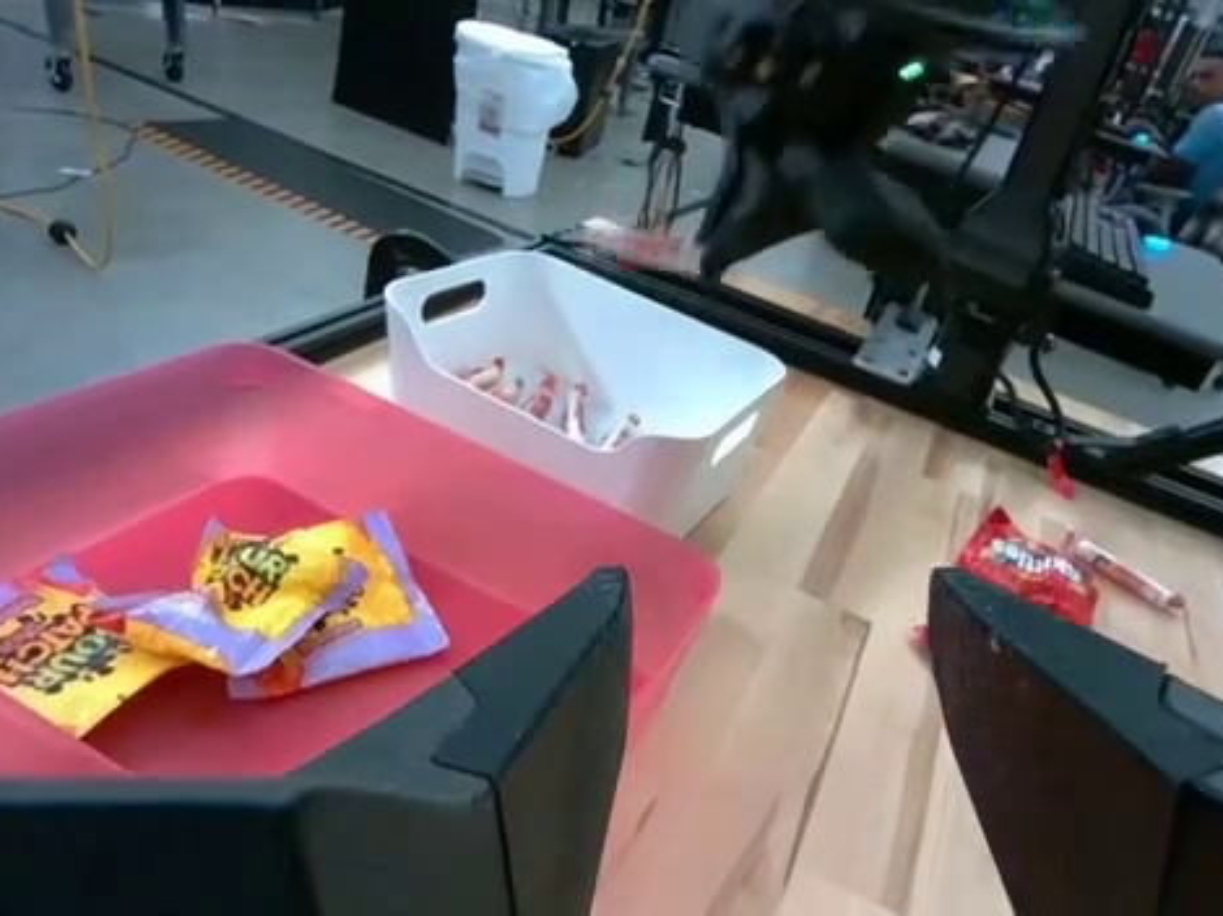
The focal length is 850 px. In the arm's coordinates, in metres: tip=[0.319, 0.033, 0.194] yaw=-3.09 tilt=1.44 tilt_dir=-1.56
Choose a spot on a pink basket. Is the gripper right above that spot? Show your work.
Pink basket: at (24, 461)
Going straight down, the gripper lands: below the picture
Offset right in the picture ≈ -0.236 m
Offset up in the picture ≈ 0.187 m
Picture right, in the arm's axes = (cos(yaw), sin(yaw)) = (cos(-3.09), sin(-3.09)) = (-0.999, -0.052)
Picture up, in the arm's axes = (-sin(yaw), cos(yaw)) = (0.052, -0.999)
Move = offset right × picture right + offset up × picture up = -0.236 × (-0.999, -0.052) + 0.187 × (0.052, -0.999) = (0.245, -0.175) m
Goal = tip + move = (0.319, 0.033) + (0.245, -0.175) = (0.564, -0.142) m
Length of the move = √(0.245² + (-0.175)²) = 0.301 m
Lined up (within 0.02 m)? 0.301 ≥ 0.02, so no
